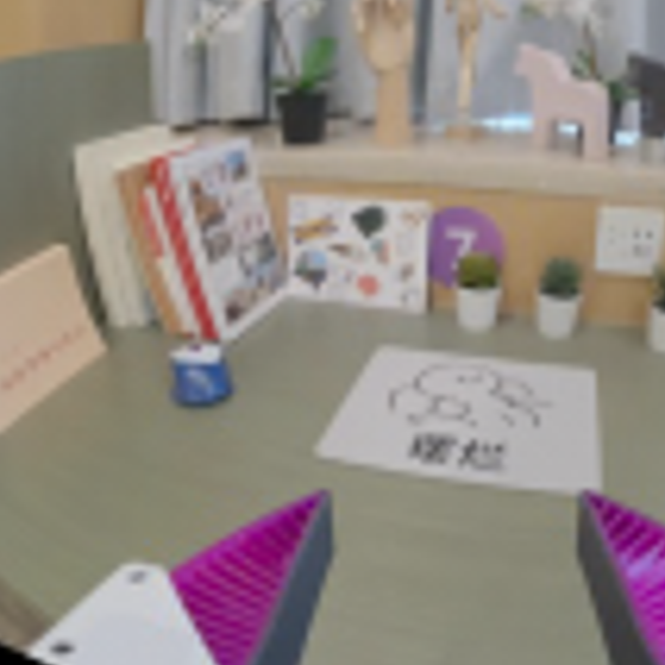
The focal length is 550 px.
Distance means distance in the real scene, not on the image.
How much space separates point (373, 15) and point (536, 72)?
0.242 m

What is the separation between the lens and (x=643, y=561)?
0.104m

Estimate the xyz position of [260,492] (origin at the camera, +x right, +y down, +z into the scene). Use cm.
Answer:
(-6.7, 13.9, 46.6)

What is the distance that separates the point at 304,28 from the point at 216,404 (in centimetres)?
77.4

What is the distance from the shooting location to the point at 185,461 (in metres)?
0.508

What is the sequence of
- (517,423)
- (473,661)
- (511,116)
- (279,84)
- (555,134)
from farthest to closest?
(511,116) → (279,84) → (555,134) → (517,423) → (473,661)

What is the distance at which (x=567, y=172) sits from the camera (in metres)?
0.608

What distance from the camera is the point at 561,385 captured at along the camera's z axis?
1.837 ft

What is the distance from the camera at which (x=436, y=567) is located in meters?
0.376

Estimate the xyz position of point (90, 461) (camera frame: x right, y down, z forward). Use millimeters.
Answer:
(-251, 132, 509)

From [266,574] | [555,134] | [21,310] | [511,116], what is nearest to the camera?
[266,574]

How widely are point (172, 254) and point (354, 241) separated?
9.88 inches

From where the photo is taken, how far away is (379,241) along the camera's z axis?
743mm

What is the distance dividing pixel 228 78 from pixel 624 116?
0.739 meters

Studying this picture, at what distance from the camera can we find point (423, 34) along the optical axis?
3.056 feet

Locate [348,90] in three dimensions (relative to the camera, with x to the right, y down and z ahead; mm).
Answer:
(17, -503, 1078)

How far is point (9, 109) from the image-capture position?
0.545 m

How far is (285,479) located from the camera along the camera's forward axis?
0.480m

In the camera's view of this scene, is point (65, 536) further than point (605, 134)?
No

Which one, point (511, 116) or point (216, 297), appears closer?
point (216, 297)

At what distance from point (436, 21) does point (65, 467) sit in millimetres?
922

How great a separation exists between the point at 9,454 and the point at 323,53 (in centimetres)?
69.9

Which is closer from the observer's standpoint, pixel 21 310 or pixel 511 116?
pixel 21 310
